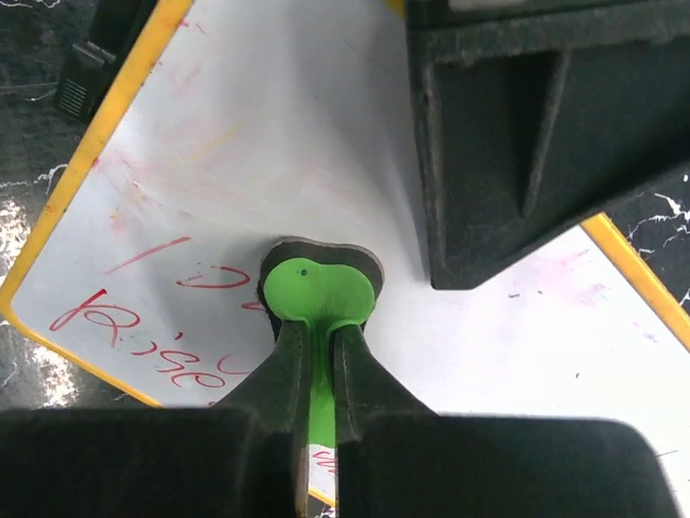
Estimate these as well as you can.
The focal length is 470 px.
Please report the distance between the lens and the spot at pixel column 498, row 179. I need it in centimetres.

10.5 centimetres

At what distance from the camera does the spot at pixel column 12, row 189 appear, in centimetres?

20.1 centimetres

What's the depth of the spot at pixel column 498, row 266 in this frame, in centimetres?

12.6 centimetres

